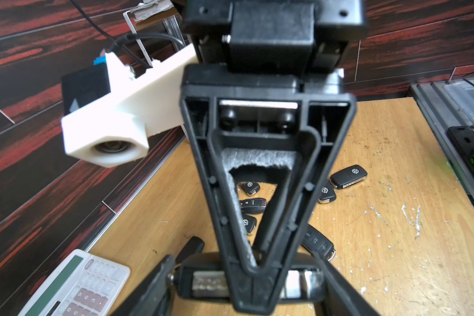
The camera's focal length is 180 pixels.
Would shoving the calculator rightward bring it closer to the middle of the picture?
yes
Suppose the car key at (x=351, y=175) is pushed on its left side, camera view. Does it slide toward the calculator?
no
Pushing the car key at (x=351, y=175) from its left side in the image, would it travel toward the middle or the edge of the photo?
the edge
